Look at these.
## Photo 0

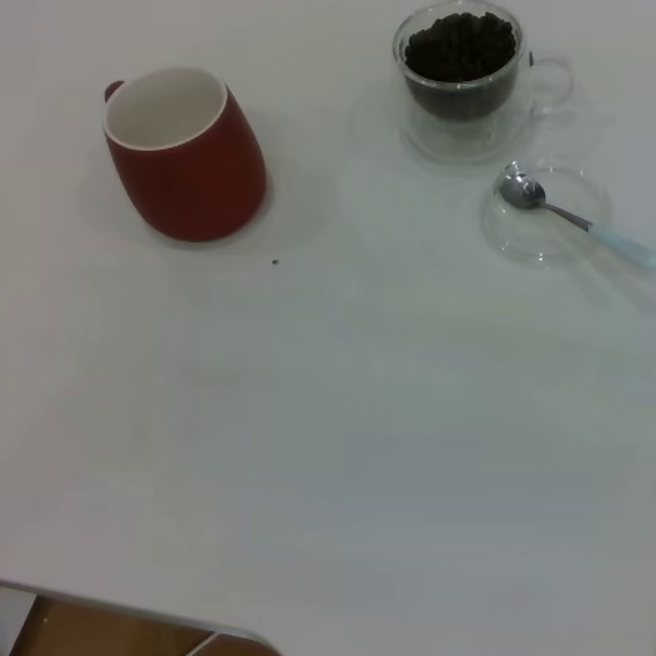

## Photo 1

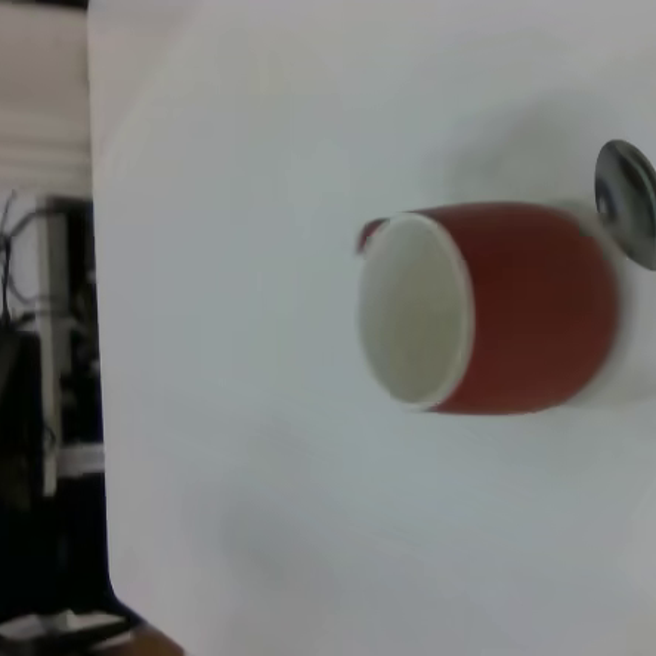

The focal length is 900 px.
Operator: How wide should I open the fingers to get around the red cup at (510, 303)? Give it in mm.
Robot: 111 mm, roughly.
